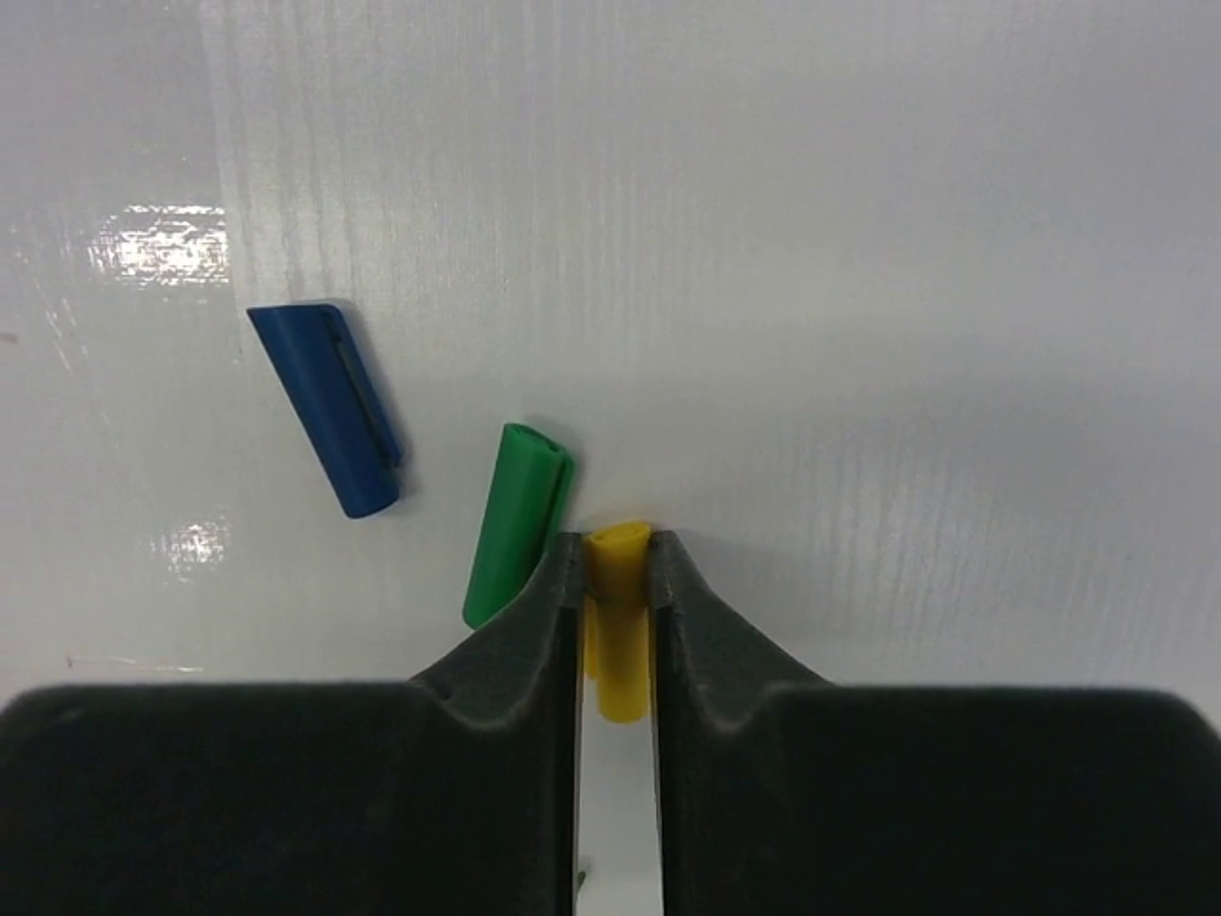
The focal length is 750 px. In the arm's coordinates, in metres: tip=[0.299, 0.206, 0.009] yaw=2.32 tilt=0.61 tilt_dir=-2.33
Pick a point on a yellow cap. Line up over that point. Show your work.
Yellow cap: pixel (617, 552)
Spot straight below the gripper: (617, 547)
Gap right in the image ≈ 0.001 m
Gap up in the image ≈ 0.002 m
Image right, in the arm's axes = (cos(yaw), sin(yaw)) = (cos(2.32), sin(2.32)) = (-0.681, 0.732)
Image up, in the arm's axes = (-sin(yaw), cos(yaw)) = (-0.732, -0.681)
Move = gap right × image right + gap up × image up = 0.001 × (-0.681, 0.732) + 0.002 × (-0.732, -0.681) = (-0.002, -0.001) m
Target = tip + move = (0.299, 0.206) + (-0.002, -0.001) = (0.297, 0.205) m
Distance to move = √((-0.002)² + (-0.001)²) = 0.002 m
Lined up already (within 0.02 m)? 0.002 < 0.02, so yes
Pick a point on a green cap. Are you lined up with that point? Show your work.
Green cap: pixel (531, 478)
Spot straight below the gripper: (617, 547)
Gap right in the image ≈ -0.014 m
Gap up in the image ≈ 0.017 m
Image right, in the arm's axes = (cos(yaw), sin(yaw)) = (cos(2.32), sin(2.32)) = (-0.681, 0.732)
Image up, in the arm's axes = (-sin(yaw), cos(yaw)) = (-0.732, -0.681)
Move = gap right × image right + gap up × image up = -0.014 × (-0.681, 0.732) + 0.017 × (-0.732, -0.681) = (-0.003, -0.022) m
Target = tip + move = (0.299, 0.206) + (-0.003, -0.022) = (0.296, 0.184) m
Distance to move = √((-0.003)² + (-0.022)²) = 0.022 m
Lined up (within 0.02 m)? 0.022 ≥ 0.02, so no
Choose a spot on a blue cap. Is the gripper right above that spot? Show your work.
Blue cap: pixel (308, 338)
Spot straight below the gripper: (617, 547)
Gap right in the image ≈ -0.052 m
Gap up in the image ≈ 0.042 m
Image right, in the arm's axes = (cos(yaw), sin(yaw)) = (cos(2.32), sin(2.32)) = (-0.681, 0.732)
Image up, in the arm's axes = (-sin(yaw), cos(yaw)) = (-0.732, -0.681)
Move = gap right × image right + gap up × image up = -0.052 × (-0.681, 0.732) + 0.042 × (-0.732, -0.681) = (0.005, -0.067) m
Target = tip + move = (0.299, 0.206) + (0.005, -0.067) = (0.304, 0.139) m
Distance to move = √(0.005² + (-0.067)²) = 0.067 m
Lined up (within 0.02 m)? 0.067 ≥ 0.02, so no
